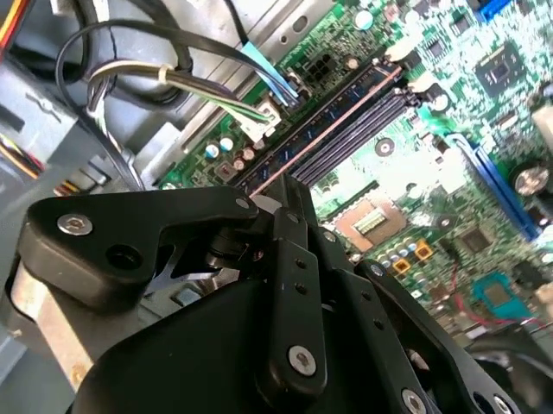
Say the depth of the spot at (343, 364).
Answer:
7.4 cm
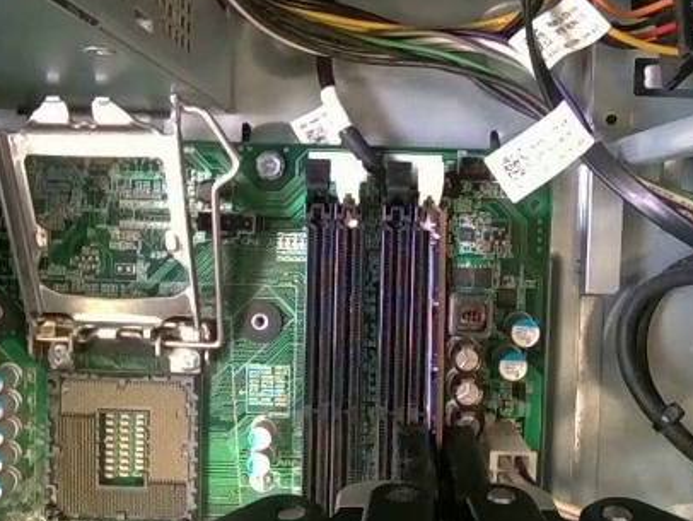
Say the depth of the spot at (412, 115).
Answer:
19.4 cm
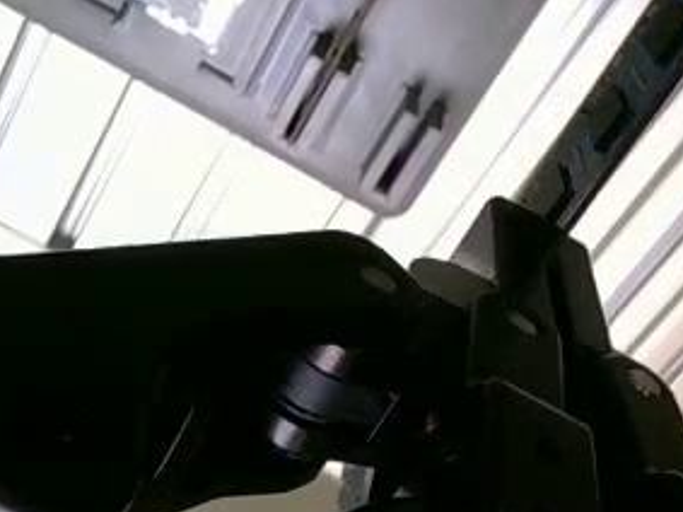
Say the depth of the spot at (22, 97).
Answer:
36.6 cm
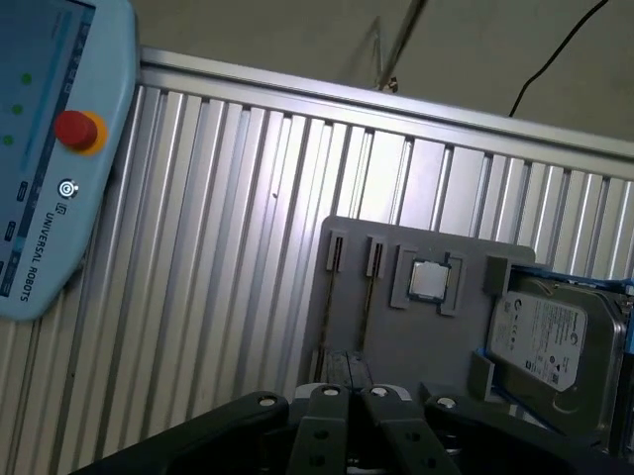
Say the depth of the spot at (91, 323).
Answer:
36.9 cm
